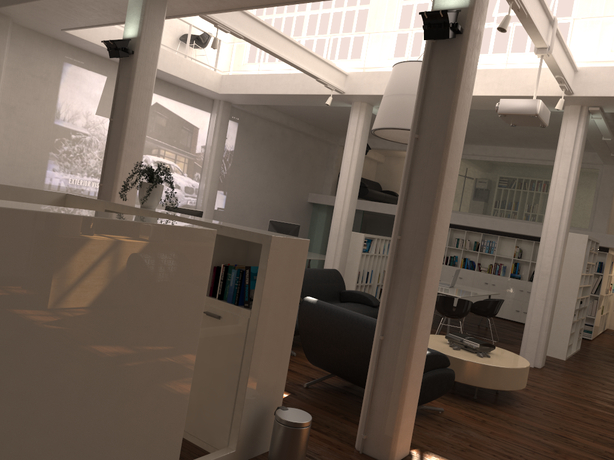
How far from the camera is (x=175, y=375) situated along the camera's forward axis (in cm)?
367

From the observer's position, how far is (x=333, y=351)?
617cm

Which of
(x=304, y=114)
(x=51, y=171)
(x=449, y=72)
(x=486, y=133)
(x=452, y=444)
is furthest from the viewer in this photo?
(x=304, y=114)

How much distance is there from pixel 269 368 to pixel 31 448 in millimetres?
2026

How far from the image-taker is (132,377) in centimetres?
338

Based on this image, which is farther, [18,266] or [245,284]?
[245,284]

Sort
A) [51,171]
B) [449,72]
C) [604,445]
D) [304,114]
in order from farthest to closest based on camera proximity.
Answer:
[304,114] > [51,171] > [604,445] > [449,72]

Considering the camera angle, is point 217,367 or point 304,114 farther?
point 304,114

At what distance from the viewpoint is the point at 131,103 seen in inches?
296

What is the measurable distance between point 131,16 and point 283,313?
5342mm

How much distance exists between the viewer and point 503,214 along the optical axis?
17.0 meters

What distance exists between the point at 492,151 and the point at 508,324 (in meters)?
5.63

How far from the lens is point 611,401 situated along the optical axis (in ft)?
28.0

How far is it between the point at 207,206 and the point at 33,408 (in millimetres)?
12842

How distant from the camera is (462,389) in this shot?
7738 millimetres

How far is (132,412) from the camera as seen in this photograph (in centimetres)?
342

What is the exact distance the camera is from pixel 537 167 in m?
16.5

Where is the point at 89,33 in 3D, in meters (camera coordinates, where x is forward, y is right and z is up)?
(11.22, -4.59, 4.14)

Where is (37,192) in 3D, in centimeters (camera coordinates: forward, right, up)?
(577, -293, 41)

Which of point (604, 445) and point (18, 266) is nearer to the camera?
point (18, 266)

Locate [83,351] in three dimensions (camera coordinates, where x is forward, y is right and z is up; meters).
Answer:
(3.06, -1.29, -0.70)

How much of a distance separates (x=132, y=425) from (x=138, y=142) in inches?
203

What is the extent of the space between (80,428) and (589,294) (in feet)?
41.7
